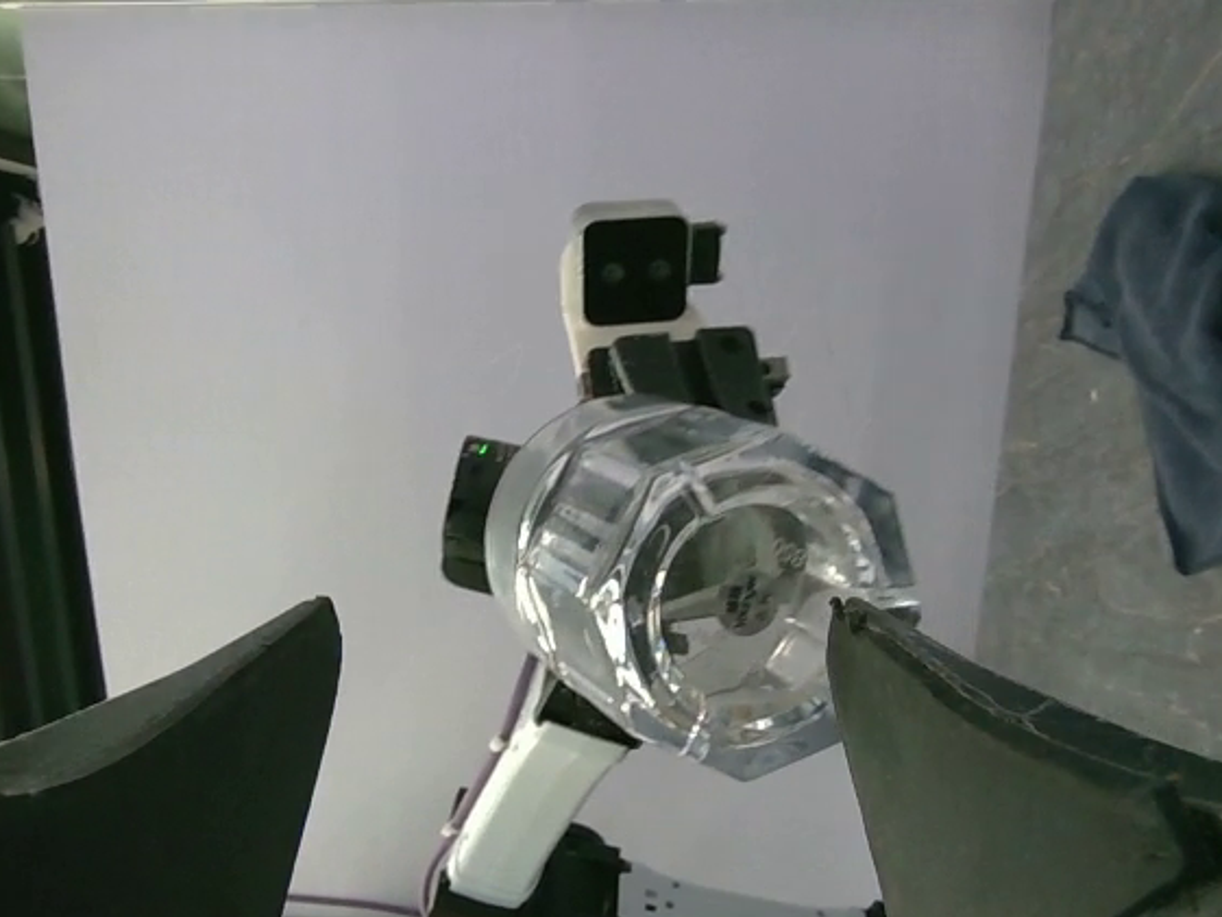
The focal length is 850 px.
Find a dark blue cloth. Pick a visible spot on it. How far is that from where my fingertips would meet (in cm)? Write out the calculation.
Where the fingertips would meet: pixel (579, 621), depth ~ 14.9 cm
Dark blue cloth: pixel (1179, 360), depth ~ 45.9 cm
Forward = object depth - fingertip depth = 45.9 - 14.9 = 31.0 cm
Right of the fingertips ~ 32.3 cm
Down from the fingertips ~ -10.7 cm
Total distance = sqrt(forward**2 + right**2 + down**2) = sqrt(31.0**2 + 32.3**2 + (-10.7)**2) = 46.0 cm
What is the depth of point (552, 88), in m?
0.77
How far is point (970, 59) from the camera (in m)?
0.75
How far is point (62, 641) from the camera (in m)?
2.39
